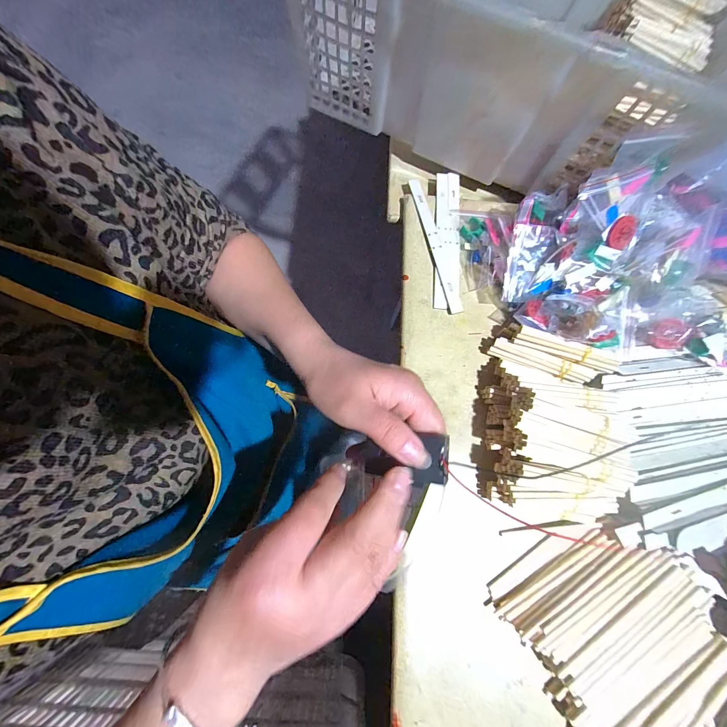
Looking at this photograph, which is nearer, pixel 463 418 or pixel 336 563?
pixel 336 563

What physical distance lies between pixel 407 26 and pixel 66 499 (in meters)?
0.463

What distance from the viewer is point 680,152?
0.294 metres

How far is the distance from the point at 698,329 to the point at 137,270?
515 millimetres

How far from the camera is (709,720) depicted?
0.259 m

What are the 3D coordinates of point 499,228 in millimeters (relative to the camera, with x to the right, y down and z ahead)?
(164, -163, 373)

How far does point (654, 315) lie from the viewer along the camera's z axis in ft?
1.106

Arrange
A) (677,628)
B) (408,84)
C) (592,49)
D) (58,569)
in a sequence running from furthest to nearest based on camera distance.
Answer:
(408,84) → (677,628) → (592,49) → (58,569)

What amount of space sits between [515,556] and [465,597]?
0.063 metres

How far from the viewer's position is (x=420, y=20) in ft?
0.917

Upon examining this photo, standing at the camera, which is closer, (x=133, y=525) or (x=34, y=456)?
(x=34, y=456)

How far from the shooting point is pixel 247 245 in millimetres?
312

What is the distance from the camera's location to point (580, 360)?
1.056ft

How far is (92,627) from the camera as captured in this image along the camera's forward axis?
0.738 ft

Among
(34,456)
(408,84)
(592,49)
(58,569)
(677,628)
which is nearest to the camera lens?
(34,456)

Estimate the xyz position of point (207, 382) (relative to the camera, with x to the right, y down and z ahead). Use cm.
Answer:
(-12.6, 1.6, 24.9)

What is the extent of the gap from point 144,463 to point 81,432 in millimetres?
56

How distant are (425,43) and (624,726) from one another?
63.4 centimetres

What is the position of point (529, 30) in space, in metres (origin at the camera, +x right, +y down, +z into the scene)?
(0.137, -0.276, 0.256)

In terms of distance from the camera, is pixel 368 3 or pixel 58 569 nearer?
pixel 58 569

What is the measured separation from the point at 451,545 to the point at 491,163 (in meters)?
0.450

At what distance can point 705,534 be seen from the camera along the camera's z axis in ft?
0.982

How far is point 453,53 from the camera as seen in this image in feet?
0.986
